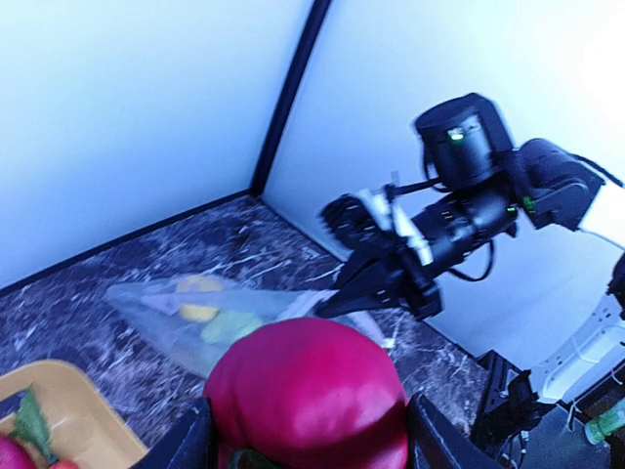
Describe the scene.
A gripper holds a rounded, shiny red object above a dark speckled countertop. Behind it lies a translucent bag with yellow and pale green items inside, and a black robot arm reaches in from the right. A tan container with red items and something green sits at the lower left.
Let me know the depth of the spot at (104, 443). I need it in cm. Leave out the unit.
29.8
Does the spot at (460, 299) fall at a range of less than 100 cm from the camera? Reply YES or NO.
YES.
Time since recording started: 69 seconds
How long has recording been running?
69 seconds
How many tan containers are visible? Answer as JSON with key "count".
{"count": 1}
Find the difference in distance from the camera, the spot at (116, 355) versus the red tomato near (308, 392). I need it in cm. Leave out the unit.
32.1
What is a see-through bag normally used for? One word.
Storage
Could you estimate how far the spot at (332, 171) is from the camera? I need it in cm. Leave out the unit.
77.3
